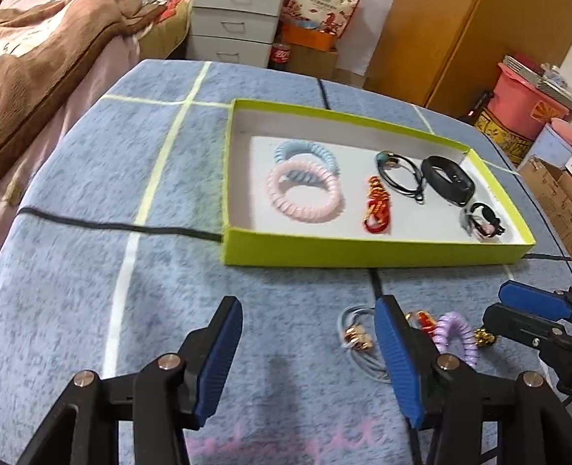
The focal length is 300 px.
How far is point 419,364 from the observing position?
7.5cm

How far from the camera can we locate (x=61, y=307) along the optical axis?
13.1cm

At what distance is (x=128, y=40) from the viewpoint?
0.663 metres

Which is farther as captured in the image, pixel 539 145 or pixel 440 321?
pixel 539 145

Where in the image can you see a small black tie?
[485, 220]

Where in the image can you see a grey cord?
(361, 336)

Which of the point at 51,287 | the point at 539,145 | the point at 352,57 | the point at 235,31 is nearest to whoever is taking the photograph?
the point at 51,287

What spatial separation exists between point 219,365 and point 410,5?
5.392ft

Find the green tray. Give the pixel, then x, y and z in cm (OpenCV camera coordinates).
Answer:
(376, 252), at (5.6, 1.3, 18.2)

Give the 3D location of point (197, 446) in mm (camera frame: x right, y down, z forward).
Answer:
(-43, 99, 111)

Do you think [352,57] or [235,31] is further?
[352,57]

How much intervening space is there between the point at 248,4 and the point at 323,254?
1.258 meters

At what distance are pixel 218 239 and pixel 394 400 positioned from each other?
14.3cm

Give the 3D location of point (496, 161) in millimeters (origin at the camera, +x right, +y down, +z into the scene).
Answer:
(324, -109, 381)

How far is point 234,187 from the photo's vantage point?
0.219m

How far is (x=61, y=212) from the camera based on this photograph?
167 millimetres

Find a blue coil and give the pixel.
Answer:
(307, 148)

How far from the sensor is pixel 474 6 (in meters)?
0.676

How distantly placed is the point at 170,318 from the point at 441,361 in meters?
0.131

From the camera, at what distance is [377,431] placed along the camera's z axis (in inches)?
5.12

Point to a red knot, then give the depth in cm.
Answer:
[378, 208], 22.8 cm

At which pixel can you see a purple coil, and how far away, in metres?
[458,336], 0.178 metres

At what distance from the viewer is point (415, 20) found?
1060 millimetres
